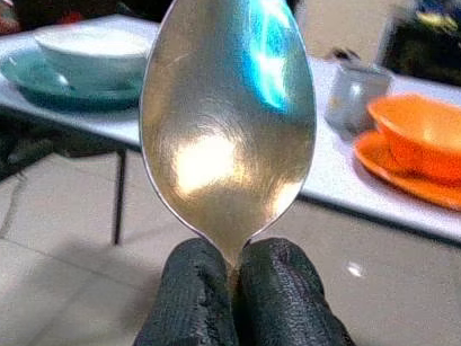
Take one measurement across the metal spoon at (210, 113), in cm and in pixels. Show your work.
Actual span ≈ 4.6 cm
Edge pixels: (141, 113), (315, 113)
Span in the image = 315 - 141 = 174 px
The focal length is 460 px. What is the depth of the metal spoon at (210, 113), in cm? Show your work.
Distance = focal length * actual span / span in the image = 460 * 4.6 / 174 = 12.2 cm
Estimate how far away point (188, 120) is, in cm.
11.4
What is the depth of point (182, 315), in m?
0.07
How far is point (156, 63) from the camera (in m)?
0.11
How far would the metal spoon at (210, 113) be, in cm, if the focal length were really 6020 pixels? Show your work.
Distance = focal length * actual span / span in the image = 6020 * 4.6 / 174 = 159.1 cm
